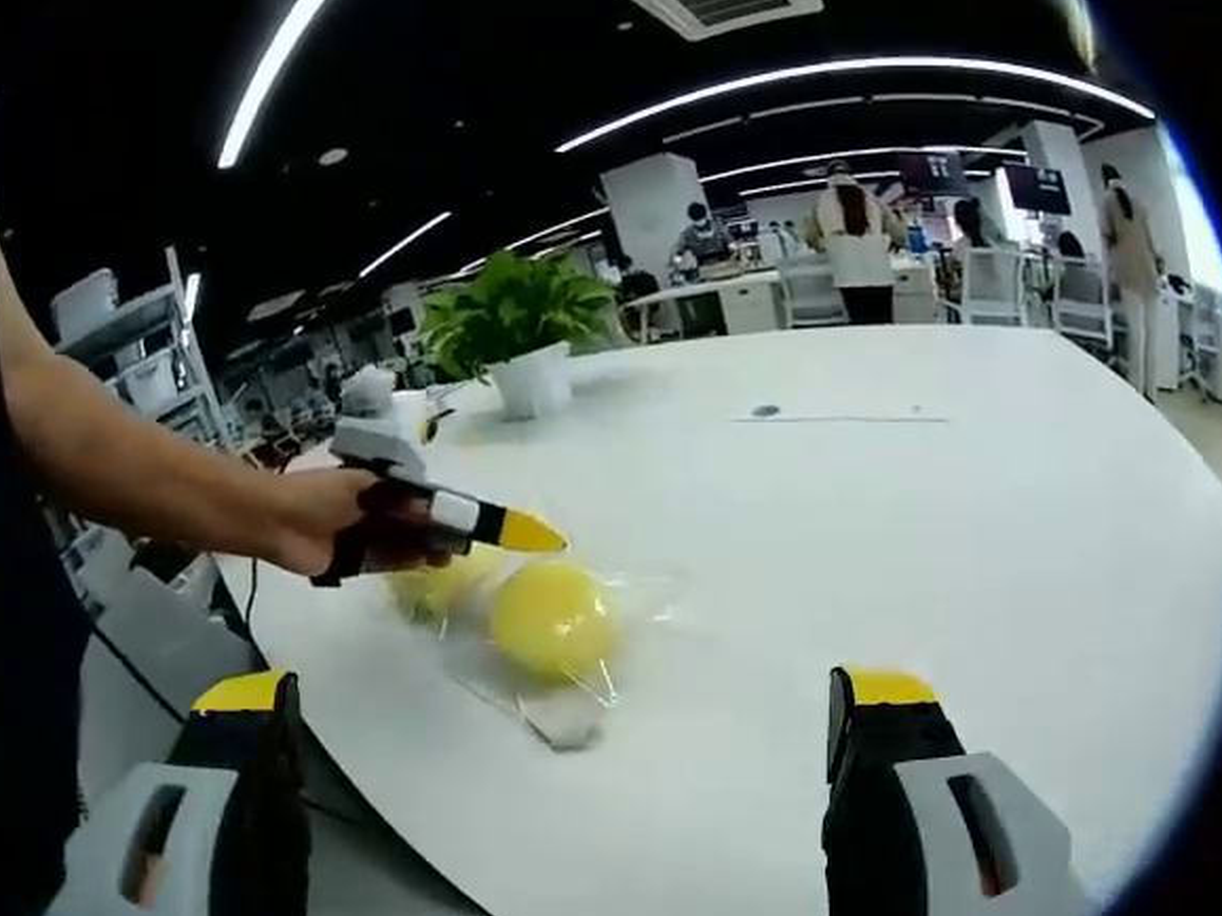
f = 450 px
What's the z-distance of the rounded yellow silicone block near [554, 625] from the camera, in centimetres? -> about 26.5 cm
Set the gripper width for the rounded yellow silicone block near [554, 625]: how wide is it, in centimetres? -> about 7.7 cm
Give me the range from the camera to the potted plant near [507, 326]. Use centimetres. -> about 75.4 cm
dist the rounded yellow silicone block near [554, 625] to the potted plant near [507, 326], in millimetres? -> about 619 mm
